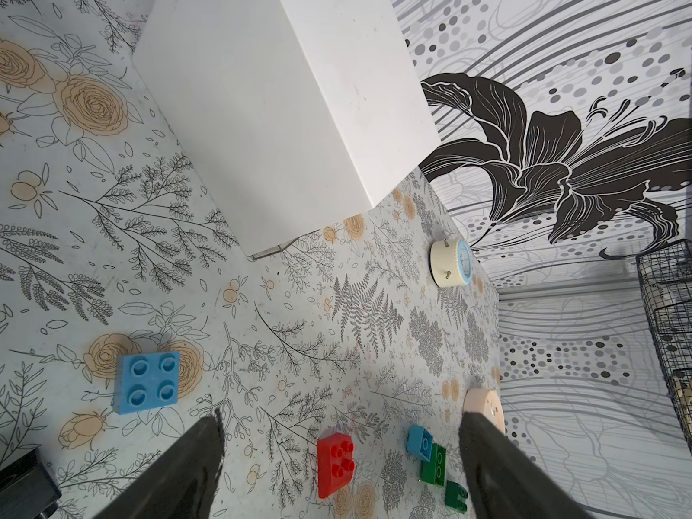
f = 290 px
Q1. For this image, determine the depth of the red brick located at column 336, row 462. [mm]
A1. 286 mm

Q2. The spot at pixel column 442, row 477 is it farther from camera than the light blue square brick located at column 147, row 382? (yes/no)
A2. yes

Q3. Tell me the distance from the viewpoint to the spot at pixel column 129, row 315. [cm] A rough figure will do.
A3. 19 cm

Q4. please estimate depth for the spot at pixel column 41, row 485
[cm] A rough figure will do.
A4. 13 cm

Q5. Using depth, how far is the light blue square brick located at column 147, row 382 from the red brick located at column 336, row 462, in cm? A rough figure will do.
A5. 19 cm

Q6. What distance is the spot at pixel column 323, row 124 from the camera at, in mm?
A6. 164 mm

